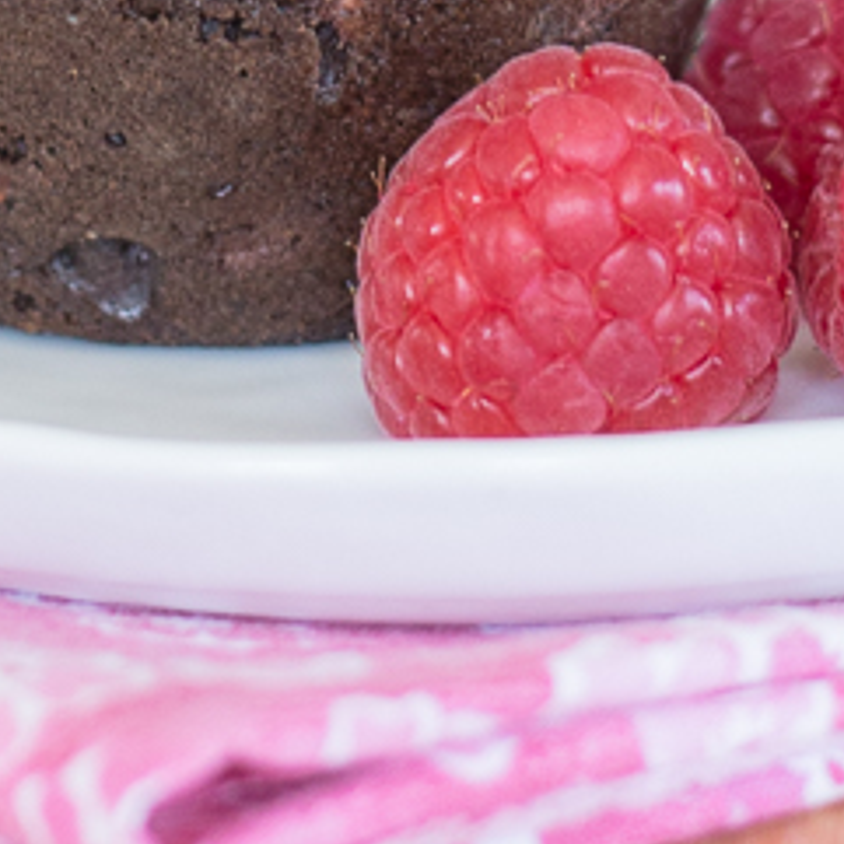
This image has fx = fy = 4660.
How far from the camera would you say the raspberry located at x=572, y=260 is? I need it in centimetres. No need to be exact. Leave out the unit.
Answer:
24
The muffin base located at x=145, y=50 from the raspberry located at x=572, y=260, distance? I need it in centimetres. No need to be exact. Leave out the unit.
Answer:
3
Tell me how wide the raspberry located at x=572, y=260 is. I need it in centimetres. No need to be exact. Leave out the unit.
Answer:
2
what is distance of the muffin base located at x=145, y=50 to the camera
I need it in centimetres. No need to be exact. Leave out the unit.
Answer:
26
